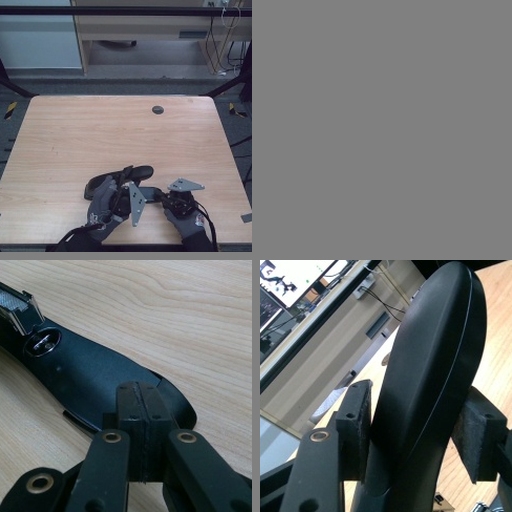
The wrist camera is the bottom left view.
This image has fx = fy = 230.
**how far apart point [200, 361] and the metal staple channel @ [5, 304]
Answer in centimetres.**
12.5 cm

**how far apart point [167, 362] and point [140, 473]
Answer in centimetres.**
8.7 cm

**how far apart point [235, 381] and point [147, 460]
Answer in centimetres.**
8.5 cm

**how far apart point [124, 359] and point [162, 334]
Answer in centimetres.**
5.0 cm

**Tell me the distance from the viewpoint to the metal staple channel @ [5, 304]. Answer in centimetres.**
13.3 cm

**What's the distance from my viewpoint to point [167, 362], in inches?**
5.9 in

